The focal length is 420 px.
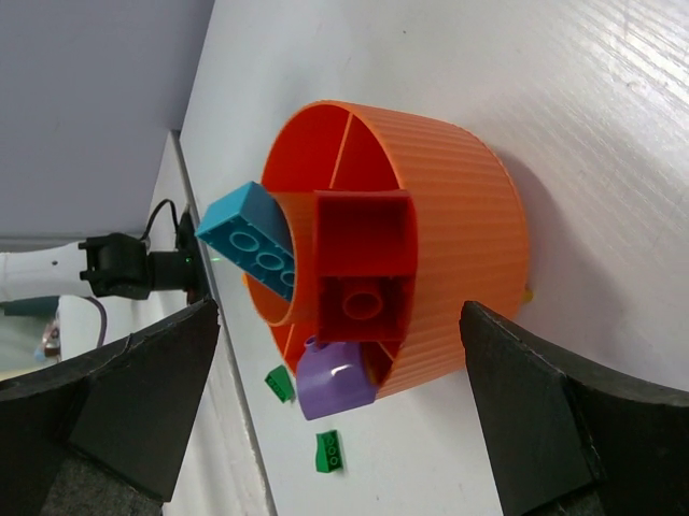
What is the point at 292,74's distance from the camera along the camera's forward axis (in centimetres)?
42.0

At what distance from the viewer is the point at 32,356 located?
1.79 meters

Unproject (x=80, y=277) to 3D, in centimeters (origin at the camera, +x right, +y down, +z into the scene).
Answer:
(-36.3, 2.9, 55.9)

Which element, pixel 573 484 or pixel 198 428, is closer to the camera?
pixel 573 484

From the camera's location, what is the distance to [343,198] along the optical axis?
138mm

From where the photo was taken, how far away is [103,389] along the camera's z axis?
0.08 meters

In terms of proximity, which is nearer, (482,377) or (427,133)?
(482,377)

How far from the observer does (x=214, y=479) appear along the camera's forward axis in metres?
0.64

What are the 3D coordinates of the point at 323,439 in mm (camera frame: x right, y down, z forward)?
(-25, 156, 359)

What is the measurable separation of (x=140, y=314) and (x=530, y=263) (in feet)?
3.50

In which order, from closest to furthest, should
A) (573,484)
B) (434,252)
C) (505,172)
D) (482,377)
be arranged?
(573,484)
(482,377)
(434,252)
(505,172)

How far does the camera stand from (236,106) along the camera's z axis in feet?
1.78

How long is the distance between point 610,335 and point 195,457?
72.5 cm

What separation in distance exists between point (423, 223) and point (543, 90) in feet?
0.37

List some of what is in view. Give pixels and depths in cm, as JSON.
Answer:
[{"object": "red brick", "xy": [365, 263], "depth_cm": 13.6}]

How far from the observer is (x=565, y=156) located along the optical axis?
202 millimetres

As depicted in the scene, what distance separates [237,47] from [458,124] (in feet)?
1.32

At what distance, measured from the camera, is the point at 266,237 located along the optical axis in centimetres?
18.8
